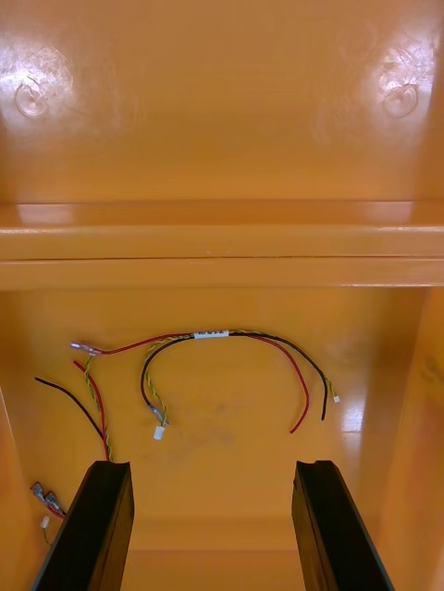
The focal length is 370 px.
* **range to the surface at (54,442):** 28.5 centimetres
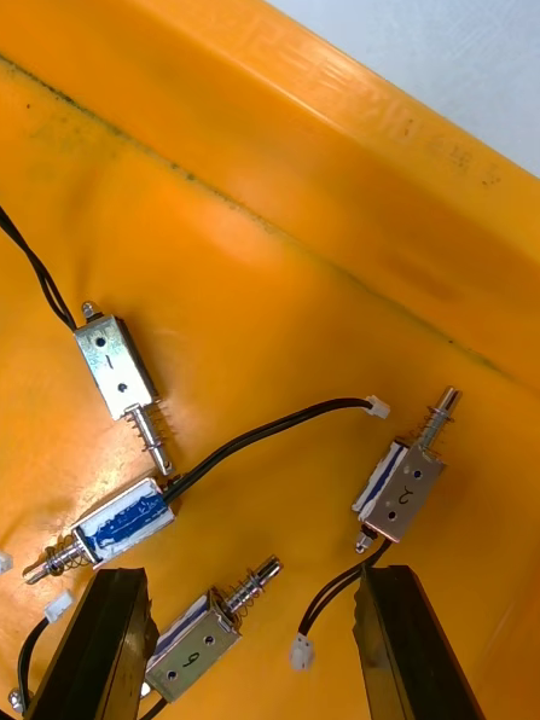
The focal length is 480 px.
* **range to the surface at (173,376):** 15.8 centimetres
